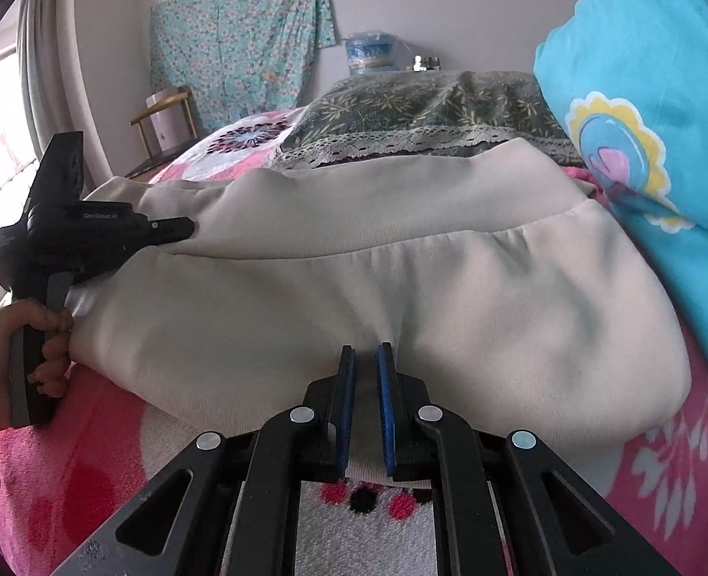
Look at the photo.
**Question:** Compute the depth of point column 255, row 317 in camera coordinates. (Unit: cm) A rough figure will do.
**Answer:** 13 cm

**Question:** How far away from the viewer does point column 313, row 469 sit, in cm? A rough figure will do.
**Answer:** 6 cm

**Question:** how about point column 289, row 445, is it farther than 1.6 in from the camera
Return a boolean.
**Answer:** True

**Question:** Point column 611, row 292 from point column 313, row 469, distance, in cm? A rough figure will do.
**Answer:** 15 cm

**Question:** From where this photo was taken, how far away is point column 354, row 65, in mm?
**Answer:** 1152 mm

